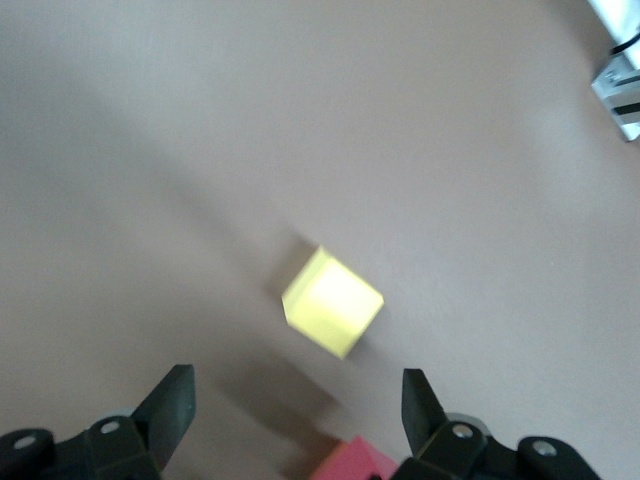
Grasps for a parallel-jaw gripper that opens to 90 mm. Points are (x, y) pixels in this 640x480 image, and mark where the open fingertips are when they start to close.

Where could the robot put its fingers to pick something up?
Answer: [[312, 342], [338, 249]]

